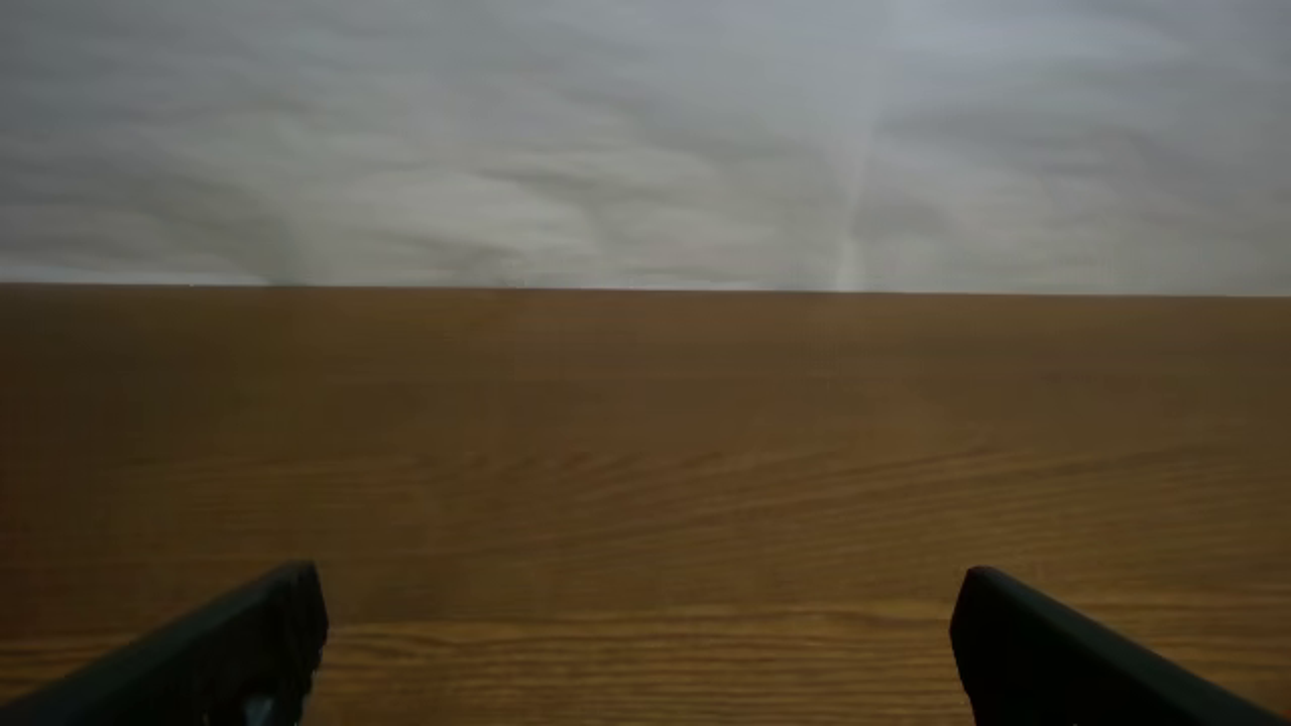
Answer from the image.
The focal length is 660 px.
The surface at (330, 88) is 17.6cm above the table.
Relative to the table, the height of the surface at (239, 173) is 10.4cm.
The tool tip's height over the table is 17.7cm.
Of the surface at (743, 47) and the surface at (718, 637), the surface at (743, 47) is higher.
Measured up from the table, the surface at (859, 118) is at 16.7cm.
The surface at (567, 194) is 9.2cm above the table.
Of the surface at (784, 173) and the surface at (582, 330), the surface at (784, 173) is higher.
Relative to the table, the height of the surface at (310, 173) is 10.5cm.
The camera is 25.7cm above the table.
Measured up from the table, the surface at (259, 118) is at 15.1cm.
